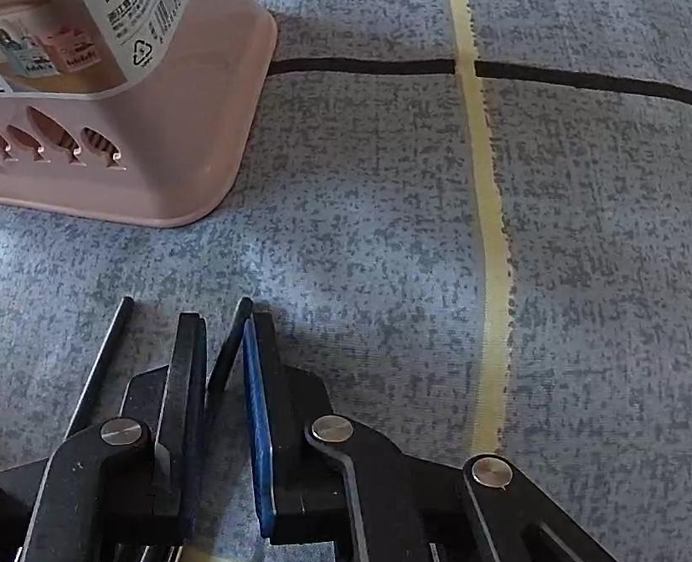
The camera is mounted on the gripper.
The depth of point column 307, row 275 is 13.3 cm.
In this image, the depth of point column 589, row 212 is roughly 13.5 cm.
The segment joining point column 612, row 311 and point column 307, row 275 has a length of 8.3 cm.
In the depth comparison of point column 493, row 384 and point column 173, row 424, the closer one is point column 173, row 424.
The depth of point column 612, row 311 is 12.3 cm.
Measured from the camera, point column 71, row 363 is 12.7 cm away.
